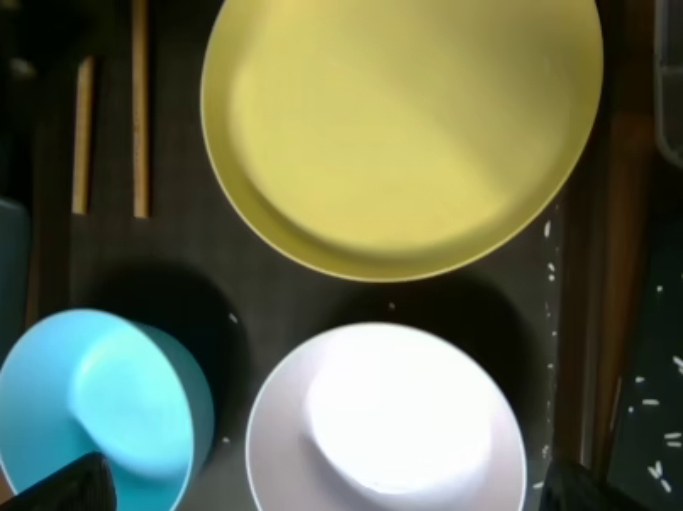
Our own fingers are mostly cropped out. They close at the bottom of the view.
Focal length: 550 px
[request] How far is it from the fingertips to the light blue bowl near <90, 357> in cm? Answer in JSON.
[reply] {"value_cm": 25.6}
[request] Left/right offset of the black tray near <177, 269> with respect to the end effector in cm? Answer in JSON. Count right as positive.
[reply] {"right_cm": -8.1}
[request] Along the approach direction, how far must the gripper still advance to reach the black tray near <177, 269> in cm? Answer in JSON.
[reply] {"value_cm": 21.3}
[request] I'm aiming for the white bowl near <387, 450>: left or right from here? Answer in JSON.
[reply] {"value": "right"}
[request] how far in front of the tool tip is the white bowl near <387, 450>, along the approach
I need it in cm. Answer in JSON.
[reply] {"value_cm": 14.6}
